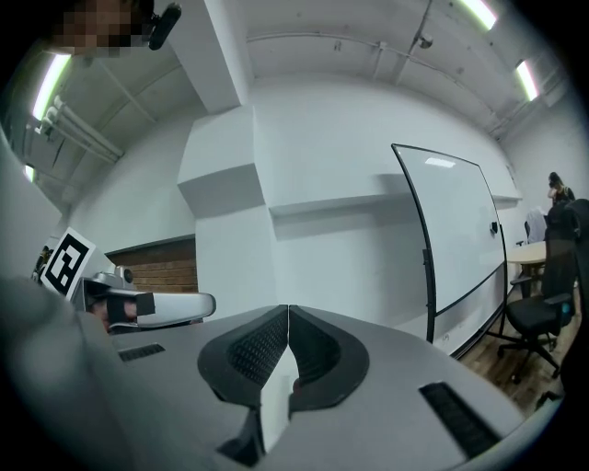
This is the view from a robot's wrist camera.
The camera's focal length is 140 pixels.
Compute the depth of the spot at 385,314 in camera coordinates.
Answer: approx. 71.1 cm
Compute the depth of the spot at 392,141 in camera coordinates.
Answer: approx. 74.8 cm
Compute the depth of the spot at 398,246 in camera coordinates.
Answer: approx. 77.7 cm
